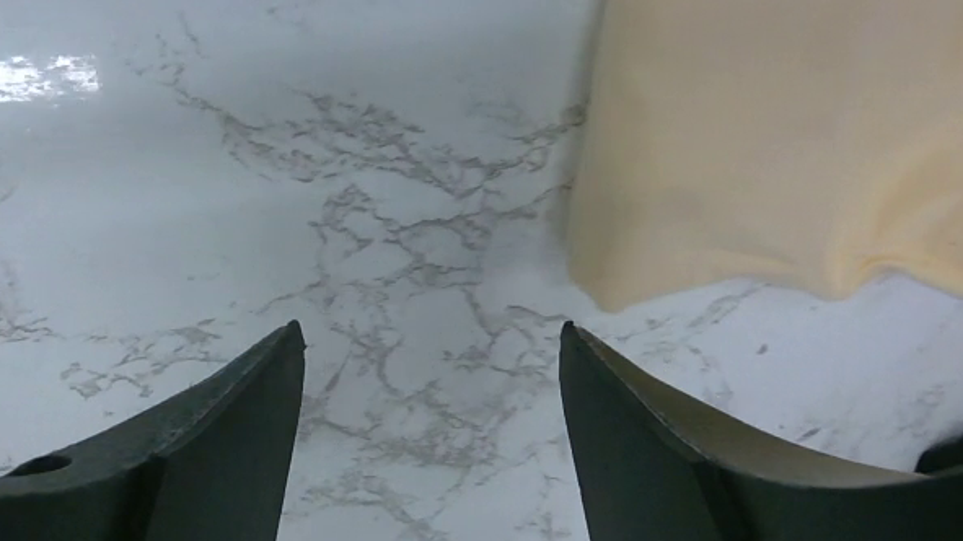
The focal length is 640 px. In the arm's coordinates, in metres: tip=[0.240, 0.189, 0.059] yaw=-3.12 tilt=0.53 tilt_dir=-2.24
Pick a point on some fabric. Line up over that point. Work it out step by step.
Fabric: pixel (776, 123)
Going straight down, the gripper lands at: (376, 259)
Gap right in the image ≈ 0.135 m
Gap up in the image ≈ 0.030 m
Image right, in the arm's axes = (cos(yaw), sin(yaw)) = (cos(-3.12), sin(-3.12)) = (-1.000, -0.022)
Image up, in the arm's axes = (-sin(yaw), cos(yaw)) = (0.022, -1.000)
Move = gap right × image right + gap up × image up = 0.135 × (-1.000, -0.022) + 0.030 × (0.022, -1.000) = (-0.134, -0.033) m
New position = tip + move = (0.240, 0.189) + (-0.134, -0.033) = (0.106, 0.156) m
Distance to move = √((-0.134)² + (-0.033)²) = 0.138 m
Lined up before the move (within 0.02 m)? 0.138 ≥ 0.02, so no
